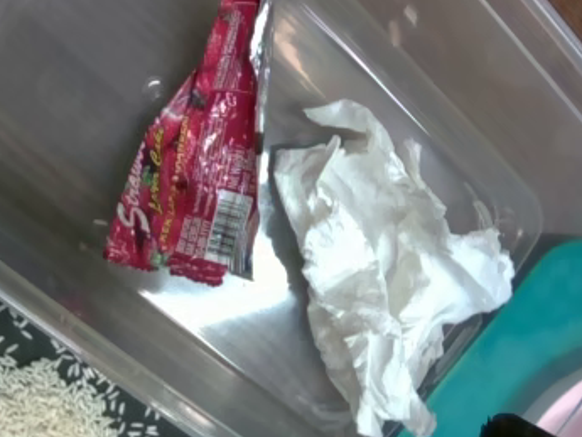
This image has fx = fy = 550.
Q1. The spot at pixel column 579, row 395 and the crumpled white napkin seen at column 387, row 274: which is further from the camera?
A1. The spot at pixel column 579, row 395.

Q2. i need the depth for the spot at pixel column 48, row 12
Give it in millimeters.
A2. 238 millimeters.

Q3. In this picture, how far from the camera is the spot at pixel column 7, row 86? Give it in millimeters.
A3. 234 millimeters.

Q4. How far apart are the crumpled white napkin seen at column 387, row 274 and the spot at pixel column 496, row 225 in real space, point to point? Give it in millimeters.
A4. 91 millimeters.

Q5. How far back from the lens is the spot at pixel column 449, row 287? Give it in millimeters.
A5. 271 millimeters.

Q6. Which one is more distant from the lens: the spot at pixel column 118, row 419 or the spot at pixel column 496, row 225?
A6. The spot at pixel column 496, row 225.

